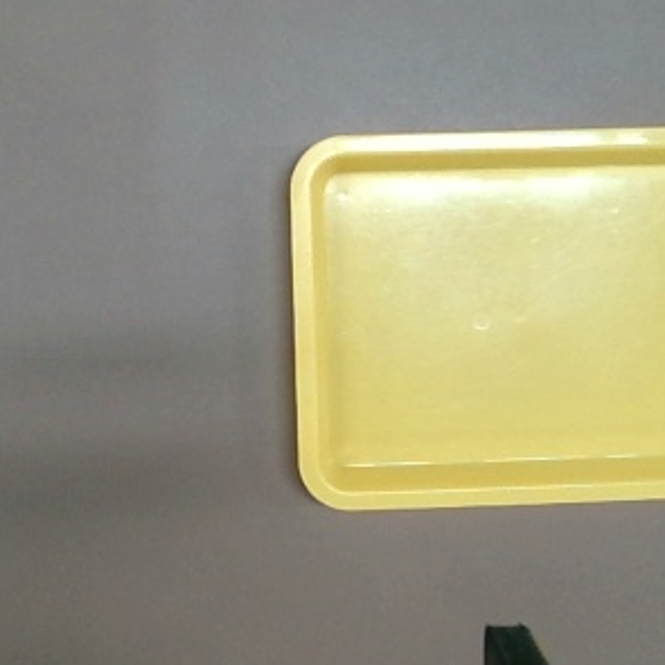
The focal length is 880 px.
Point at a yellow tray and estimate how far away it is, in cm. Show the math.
Location: (530, 316)
Opposite edges: (528, 131), (537, 502)
Size in the image = sqrt((537 - 528)^2 + (502 - 131)^2) = 371 px
Physical size ≈ 26.4 cm
Depth = focal length * physical size / size in the image = 880 * 26.4 / 371 = 62.6 cm
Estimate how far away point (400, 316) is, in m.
0.636
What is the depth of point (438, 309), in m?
0.635
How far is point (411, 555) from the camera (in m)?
0.657
